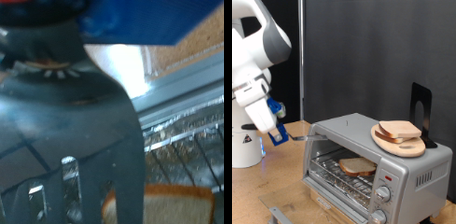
distance from camera to the toast near (177, 203)?
=> Roughly 23.8 cm.
Which is at a greater distance from the camera, the point at (185, 164) or the point at (208, 70)?
=> The point at (185, 164).
Report the depth value at the point at (119, 74).
=> Roughly 34.2 cm.
Can you measure the point at (154, 191) to the toast near (177, 203)?
=> Roughly 2.2 cm.
What is the distance between the camera and the point at (203, 184)?
=> Roughly 31.6 cm.
